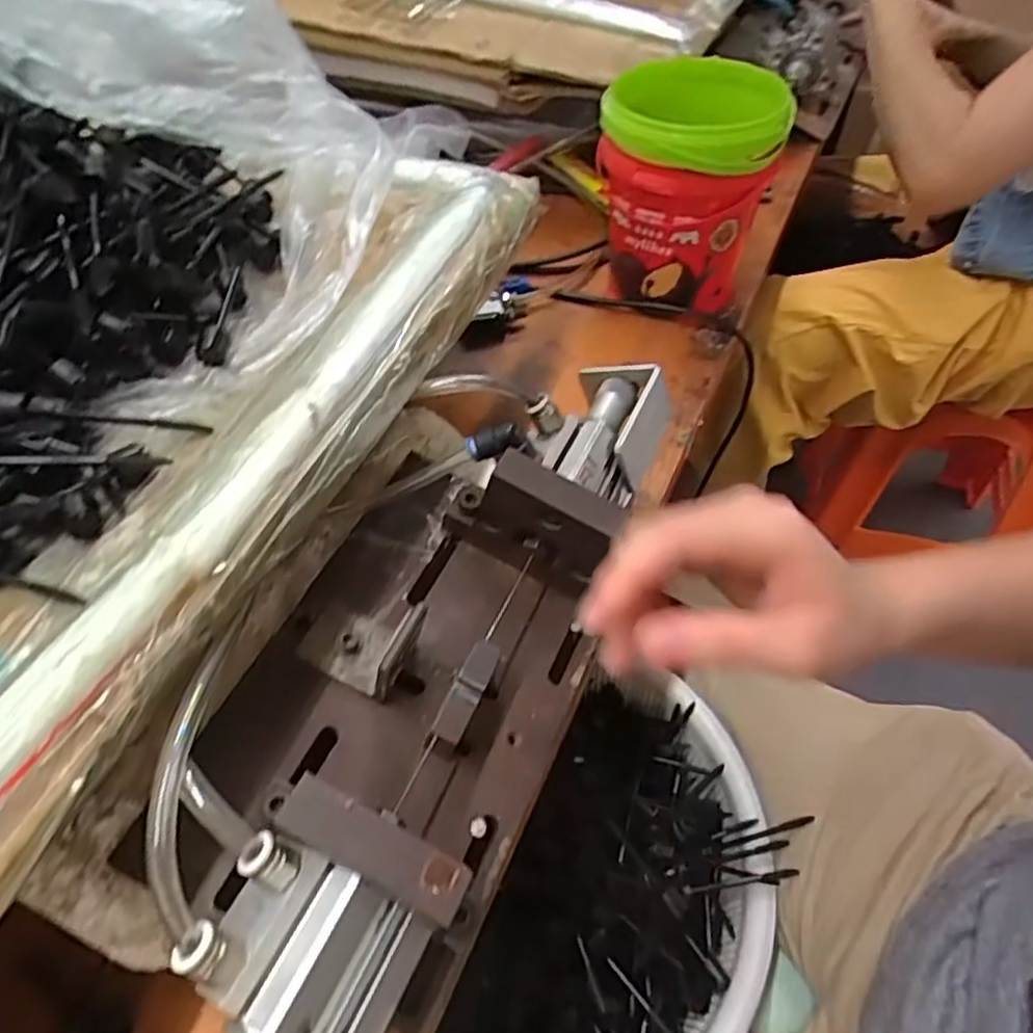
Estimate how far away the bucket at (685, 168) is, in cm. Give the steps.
Edge pixels: (699, 56), (699, 313)
True span ~ 21.0 cm
Apparent span = 313 - 56 = 257 px
Focal length ~ 700 px
Distance from the camera = focal length * true span / apparent span = 700 * 21.0 / 257 = 57.2 cm
